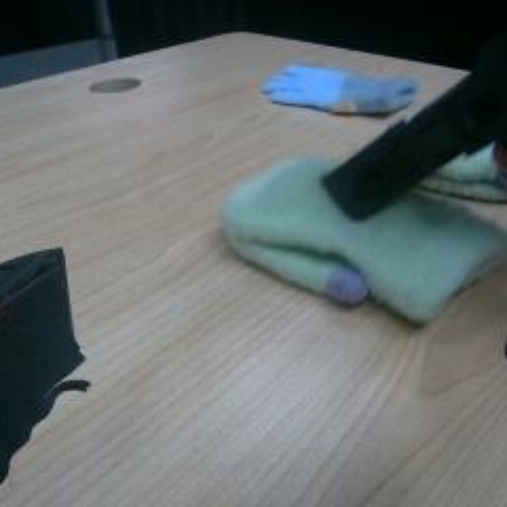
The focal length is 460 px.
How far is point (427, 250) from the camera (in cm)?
18.3
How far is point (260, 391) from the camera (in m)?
0.155
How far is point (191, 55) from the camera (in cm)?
52.8
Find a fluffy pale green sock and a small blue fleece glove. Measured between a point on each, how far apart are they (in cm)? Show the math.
Fluffy pale green sock: pixel (404, 258), depth ~ 18.0 cm
Small blue fleece glove: pixel (341, 91), depth ~ 37.5 cm
Difference in the image plane ~ 13.6 cm
Depth difference = 37.5 - 18.0 = 19.5 cm
Distance = sqrt(difference in the image plane**2 + depth difference**2) = sqrt(13.6**2 + 19.5**2) = 23.8 cm
